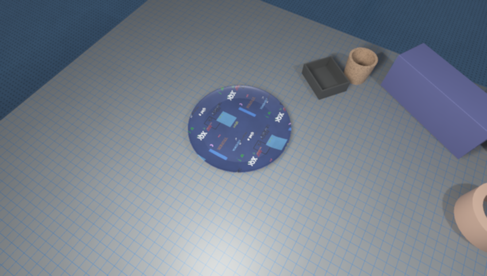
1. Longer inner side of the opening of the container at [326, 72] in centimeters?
7.5
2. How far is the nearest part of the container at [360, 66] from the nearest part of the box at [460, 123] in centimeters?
2.9
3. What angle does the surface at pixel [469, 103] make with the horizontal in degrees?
0
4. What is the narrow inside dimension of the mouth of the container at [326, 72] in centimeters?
6.1
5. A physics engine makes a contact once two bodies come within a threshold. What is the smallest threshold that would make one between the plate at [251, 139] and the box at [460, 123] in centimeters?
22.8
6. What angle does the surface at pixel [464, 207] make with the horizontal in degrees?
90
